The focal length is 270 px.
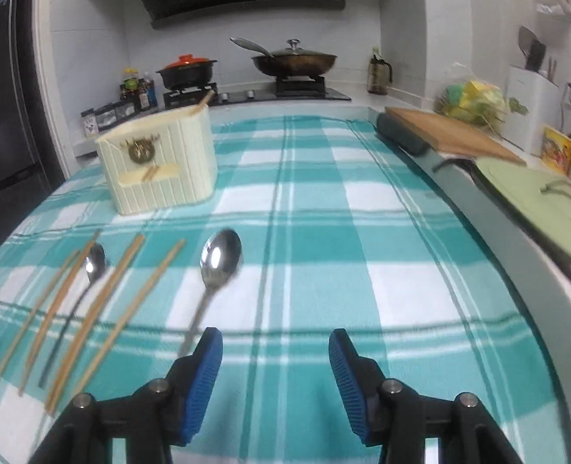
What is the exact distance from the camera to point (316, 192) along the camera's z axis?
370 mm

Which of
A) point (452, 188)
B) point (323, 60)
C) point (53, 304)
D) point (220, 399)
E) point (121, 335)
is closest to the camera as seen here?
point (220, 399)

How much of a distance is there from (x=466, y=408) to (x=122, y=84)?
1.432 metres

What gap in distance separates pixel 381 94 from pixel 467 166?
938mm

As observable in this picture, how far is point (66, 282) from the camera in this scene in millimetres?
237

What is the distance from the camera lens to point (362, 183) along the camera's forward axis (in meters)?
0.390

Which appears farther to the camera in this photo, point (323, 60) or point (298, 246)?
point (323, 60)

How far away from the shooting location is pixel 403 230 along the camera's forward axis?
0.293 meters

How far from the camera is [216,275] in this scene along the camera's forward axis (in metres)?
0.232

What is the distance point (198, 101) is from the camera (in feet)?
2.911

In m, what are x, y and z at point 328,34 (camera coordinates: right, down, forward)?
(0.210, -0.938, 1.008)

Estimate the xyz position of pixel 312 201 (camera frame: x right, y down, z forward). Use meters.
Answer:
(0.035, -0.040, 0.351)

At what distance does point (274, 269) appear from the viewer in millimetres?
250

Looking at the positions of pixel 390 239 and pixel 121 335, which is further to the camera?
pixel 390 239

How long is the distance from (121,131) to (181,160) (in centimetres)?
16.1

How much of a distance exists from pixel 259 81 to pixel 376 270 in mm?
1217

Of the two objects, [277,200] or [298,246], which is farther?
[277,200]

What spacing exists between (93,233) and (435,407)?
425 mm

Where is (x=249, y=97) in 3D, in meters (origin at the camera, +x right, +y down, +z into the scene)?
(-0.113, -0.452, 0.814)

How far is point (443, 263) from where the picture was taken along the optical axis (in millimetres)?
244

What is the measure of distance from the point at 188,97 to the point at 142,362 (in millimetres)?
1006

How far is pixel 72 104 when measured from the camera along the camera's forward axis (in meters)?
0.689

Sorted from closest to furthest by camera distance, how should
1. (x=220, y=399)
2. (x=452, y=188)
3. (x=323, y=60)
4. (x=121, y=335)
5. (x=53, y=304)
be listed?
1. (x=220, y=399)
2. (x=121, y=335)
3. (x=53, y=304)
4. (x=452, y=188)
5. (x=323, y=60)
